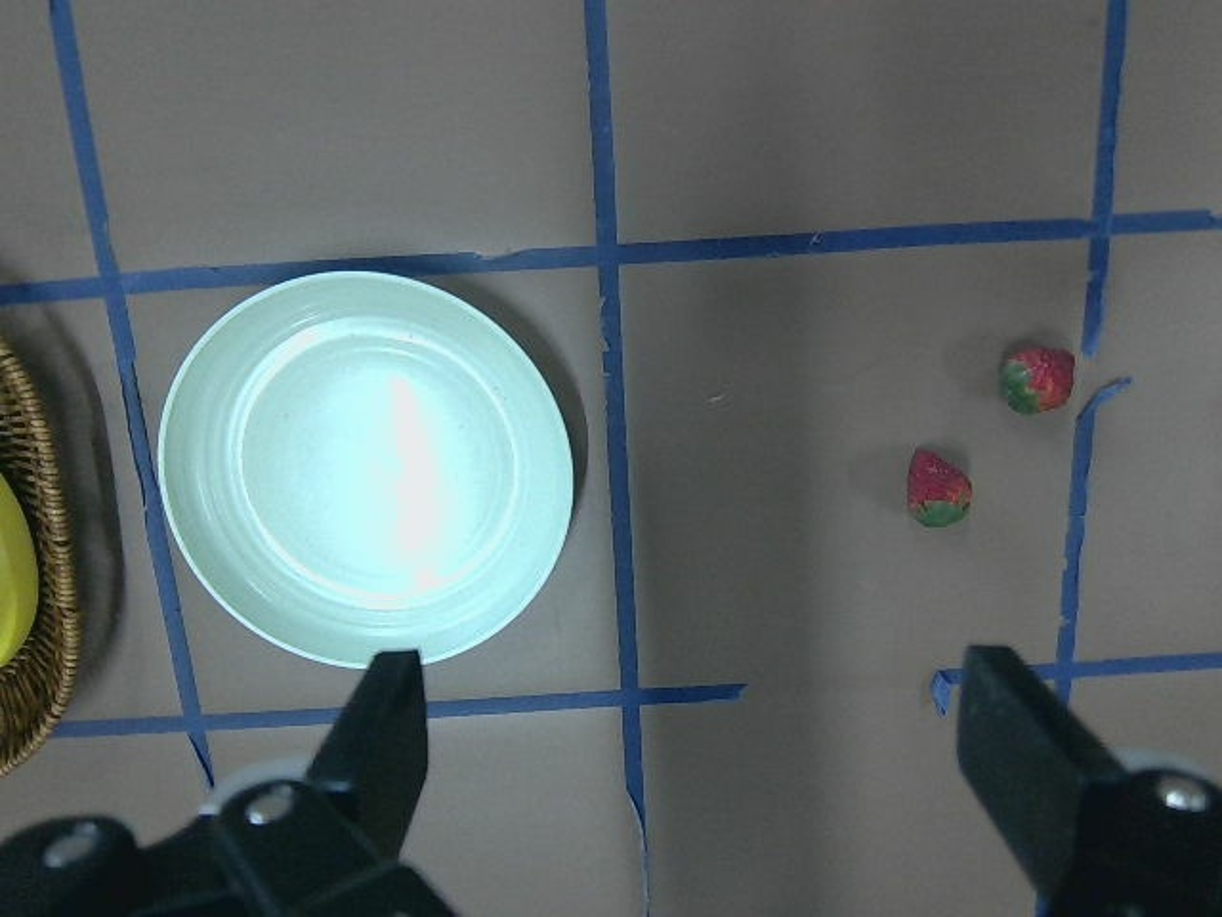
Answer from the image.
Side to side, the width of the strawberry seen at (940, 488) is about 1.2 inches.
From the viewpoint of this photo, the plate seen at (367, 459) is 17.5 inches away.
